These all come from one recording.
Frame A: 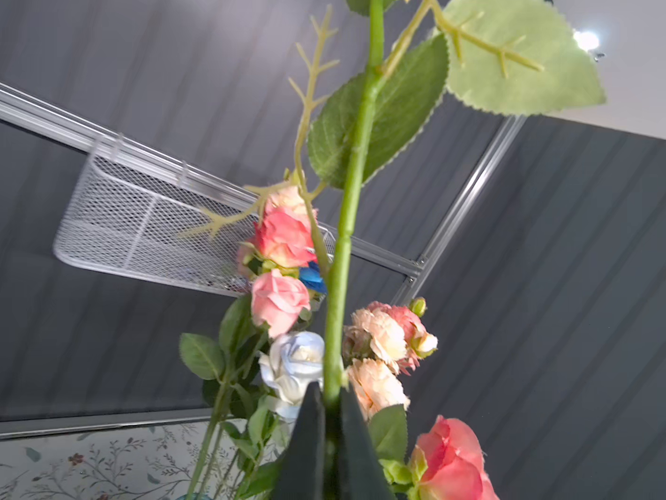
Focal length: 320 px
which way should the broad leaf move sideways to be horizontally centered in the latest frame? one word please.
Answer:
Left.
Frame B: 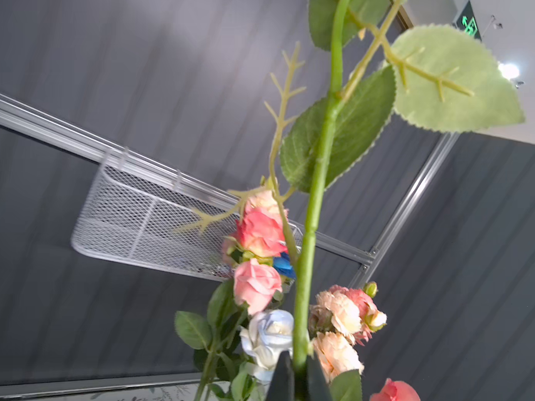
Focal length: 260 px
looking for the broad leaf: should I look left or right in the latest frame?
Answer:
Right.
